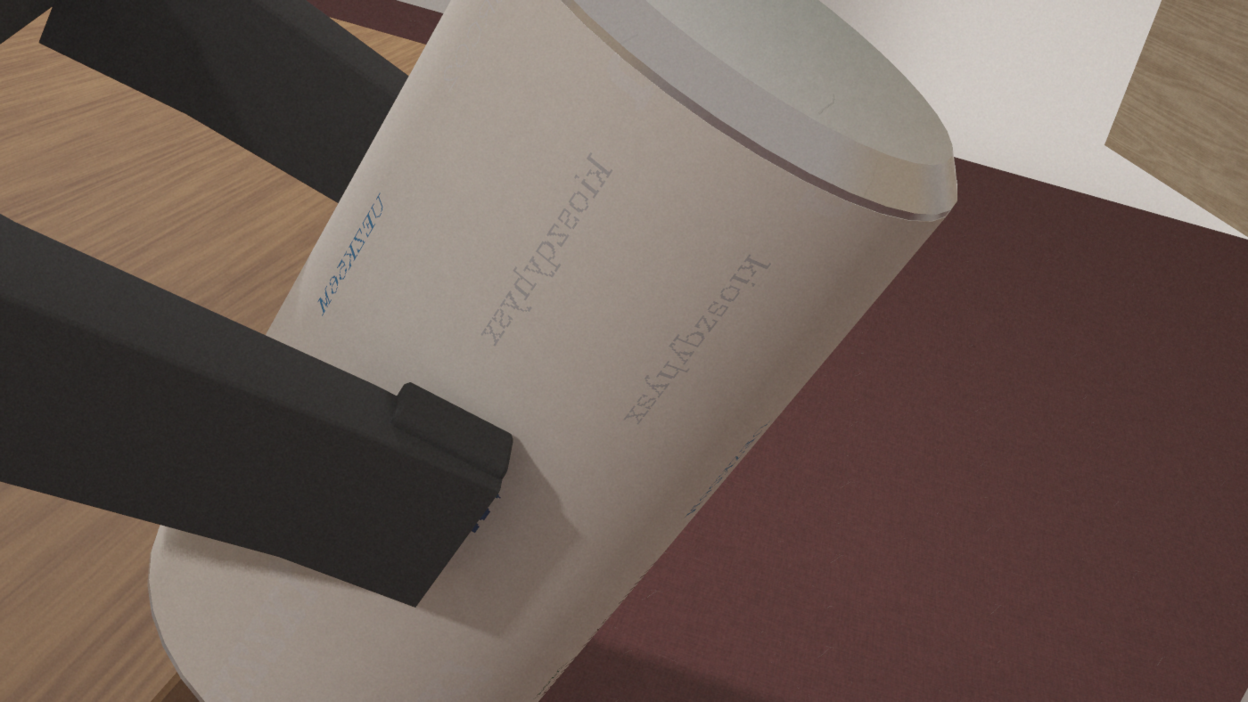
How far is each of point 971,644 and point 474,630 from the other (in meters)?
1.716

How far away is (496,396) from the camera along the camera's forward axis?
0.496ft

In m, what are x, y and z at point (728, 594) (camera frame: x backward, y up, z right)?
(-1.748, -0.328, 0.141)

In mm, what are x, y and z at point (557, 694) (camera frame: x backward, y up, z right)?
(-1486, -393, -76)

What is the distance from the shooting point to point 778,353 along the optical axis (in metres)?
0.153

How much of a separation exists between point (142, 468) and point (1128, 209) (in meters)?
4.573

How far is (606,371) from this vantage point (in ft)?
0.485

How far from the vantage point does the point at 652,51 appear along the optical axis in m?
0.133

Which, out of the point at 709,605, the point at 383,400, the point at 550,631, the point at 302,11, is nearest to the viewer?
the point at 383,400

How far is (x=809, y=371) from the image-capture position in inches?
6.45

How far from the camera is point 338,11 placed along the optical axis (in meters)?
4.311

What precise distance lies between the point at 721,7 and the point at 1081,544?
2122mm

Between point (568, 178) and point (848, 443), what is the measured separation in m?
2.155

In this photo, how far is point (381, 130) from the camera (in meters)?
0.166

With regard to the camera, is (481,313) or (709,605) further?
(709,605)

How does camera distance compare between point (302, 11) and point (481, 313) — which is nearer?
point (481, 313)

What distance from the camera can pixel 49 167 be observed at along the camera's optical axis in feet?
2.763

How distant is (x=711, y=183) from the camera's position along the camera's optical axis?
0.444ft

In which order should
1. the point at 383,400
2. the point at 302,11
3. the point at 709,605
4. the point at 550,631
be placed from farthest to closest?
the point at 709,605, the point at 302,11, the point at 550,631, the point at 383,400

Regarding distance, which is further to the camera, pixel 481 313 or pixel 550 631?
pixel 550 631

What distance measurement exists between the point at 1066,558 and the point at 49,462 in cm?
209.1

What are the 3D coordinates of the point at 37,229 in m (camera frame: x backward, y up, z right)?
(-0.755, 0.071, -0.341)

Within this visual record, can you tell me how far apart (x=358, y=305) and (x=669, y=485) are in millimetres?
44
